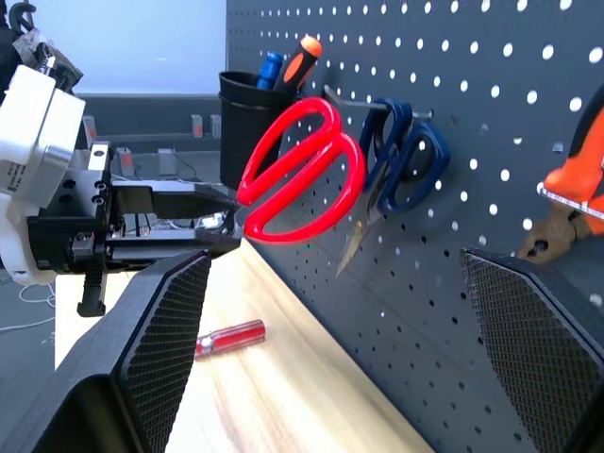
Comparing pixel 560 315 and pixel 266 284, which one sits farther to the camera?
pixel 266 284

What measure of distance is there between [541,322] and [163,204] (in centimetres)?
21.4

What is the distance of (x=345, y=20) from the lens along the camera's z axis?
0.345 metres

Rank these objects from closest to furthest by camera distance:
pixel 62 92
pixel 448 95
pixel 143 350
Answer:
pixel 143 350 → pixel 62 92 → pixel 448 95

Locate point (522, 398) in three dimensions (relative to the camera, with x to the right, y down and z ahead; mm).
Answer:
(48, 37, 78)

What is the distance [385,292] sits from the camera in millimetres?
382

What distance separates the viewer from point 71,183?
203mm

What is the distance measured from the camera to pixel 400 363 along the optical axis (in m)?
0.386

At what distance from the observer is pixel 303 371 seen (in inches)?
16.24

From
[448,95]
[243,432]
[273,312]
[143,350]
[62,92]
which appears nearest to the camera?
[143,350]

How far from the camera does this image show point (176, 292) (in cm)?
7.9

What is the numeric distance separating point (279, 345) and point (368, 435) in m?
0.144

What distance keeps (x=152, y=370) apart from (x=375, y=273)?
344 millimetres

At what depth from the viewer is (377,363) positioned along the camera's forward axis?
0.426m

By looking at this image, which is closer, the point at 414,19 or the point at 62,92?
the point at 62,92

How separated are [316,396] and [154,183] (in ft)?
0.908

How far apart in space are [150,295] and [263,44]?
1.709 ft

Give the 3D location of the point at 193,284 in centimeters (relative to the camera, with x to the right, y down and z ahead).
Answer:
(-2.5, 1.5, 9.1)

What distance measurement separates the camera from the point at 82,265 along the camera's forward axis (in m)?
0.203

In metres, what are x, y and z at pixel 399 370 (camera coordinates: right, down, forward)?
(0.107, 0.154, 0.390)

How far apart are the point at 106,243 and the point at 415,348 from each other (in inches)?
11.47

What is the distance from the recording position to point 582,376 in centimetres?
6.2

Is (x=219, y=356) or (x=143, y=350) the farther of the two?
(x=219, y=356)
